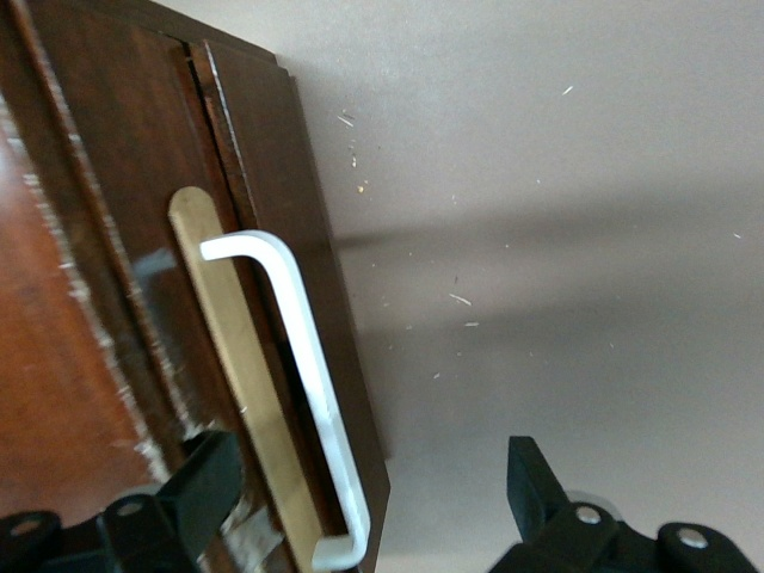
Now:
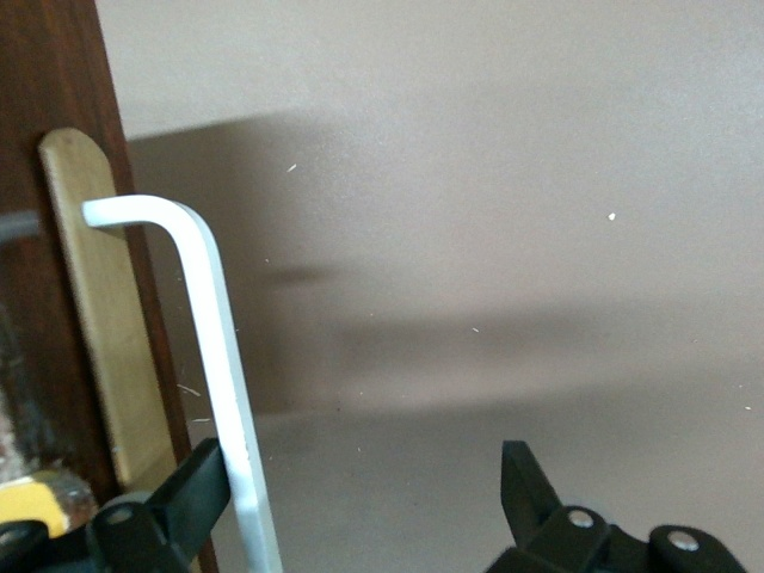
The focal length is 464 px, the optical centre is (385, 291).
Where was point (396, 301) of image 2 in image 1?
[664, 210]
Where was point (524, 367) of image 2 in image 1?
out of view
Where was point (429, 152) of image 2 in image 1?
[717, 57]
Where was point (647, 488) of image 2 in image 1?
out of view
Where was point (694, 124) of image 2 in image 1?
out of view
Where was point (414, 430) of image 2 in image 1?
[668, 326]
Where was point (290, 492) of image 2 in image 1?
[548, 381]
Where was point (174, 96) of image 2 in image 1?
[455, 23]
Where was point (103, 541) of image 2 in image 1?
on the gripper
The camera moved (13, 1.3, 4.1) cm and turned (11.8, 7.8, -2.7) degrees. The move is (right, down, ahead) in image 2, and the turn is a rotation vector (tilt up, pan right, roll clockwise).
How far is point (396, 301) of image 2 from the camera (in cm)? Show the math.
Match in image 1: (664, 210)
Lens distortion: small
Corrected for the turn = (664, 210) rotated by (-11.8, -7.8, 2.7) degrees = (582, 319)
Disparity in x = 582 - 396 = 186 px
Pixels from centre = 582 - 385 = 197 px
Depth = (focal length × move right - pixels from centre × move ahead) / disparity = (464 × 13 - 197 × 4.1) / 186 = (6032 - 807.7) / 186 = 5224.3 / 186 = 28.1 cm
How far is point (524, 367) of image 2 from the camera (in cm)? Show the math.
Match in image 1: out of view, so can't triangulate
Depth by eye ≈ 28.0 cm
